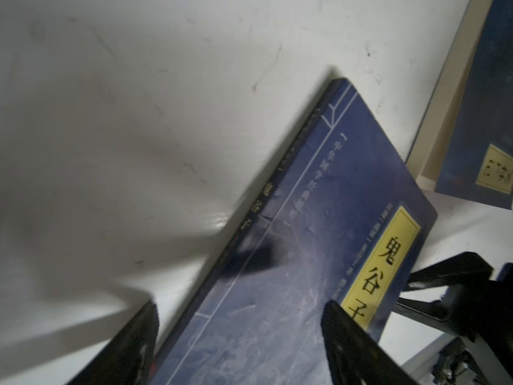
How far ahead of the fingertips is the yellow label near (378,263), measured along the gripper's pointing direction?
0.039 m

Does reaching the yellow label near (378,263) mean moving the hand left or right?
right

